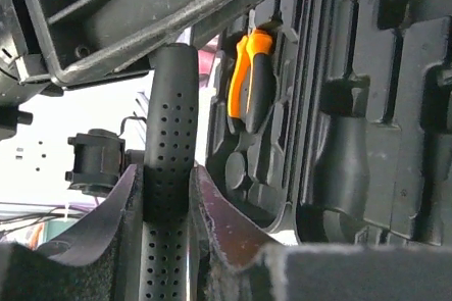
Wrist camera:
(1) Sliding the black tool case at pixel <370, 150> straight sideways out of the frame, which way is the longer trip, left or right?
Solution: left
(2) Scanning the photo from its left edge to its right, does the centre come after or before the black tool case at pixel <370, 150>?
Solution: before
